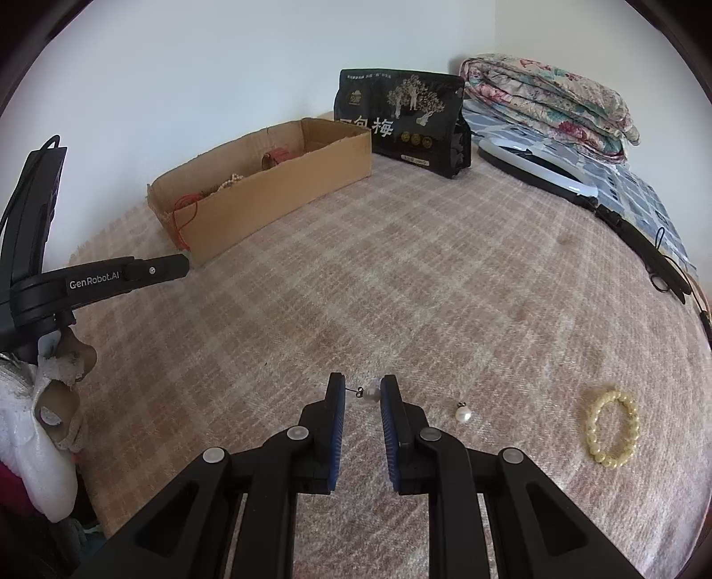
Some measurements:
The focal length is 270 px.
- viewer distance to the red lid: Red lid not found
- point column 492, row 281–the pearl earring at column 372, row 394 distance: 5.3 inches
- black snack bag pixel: column 401, row 120
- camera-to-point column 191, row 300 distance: 8.1 inches
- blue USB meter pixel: No blue USB meter visible
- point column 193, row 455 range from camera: 5.0 inches
